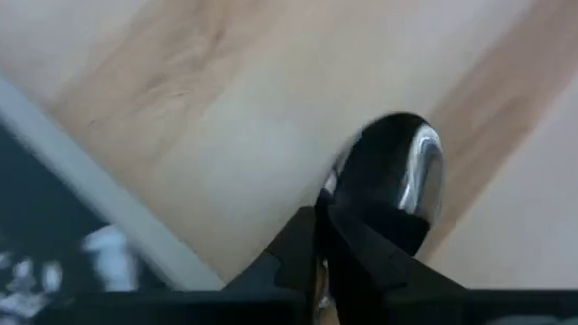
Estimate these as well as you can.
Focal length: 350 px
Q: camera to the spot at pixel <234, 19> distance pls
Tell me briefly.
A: The distance between the lens and the spot at pixel <234, 19> is 126 mm.
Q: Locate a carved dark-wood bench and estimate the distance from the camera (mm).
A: This image doesn't seem to have a carved dark-wood bench in it.
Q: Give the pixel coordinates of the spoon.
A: <397, 180>
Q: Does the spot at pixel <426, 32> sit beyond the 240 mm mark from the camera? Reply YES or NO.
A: NO.
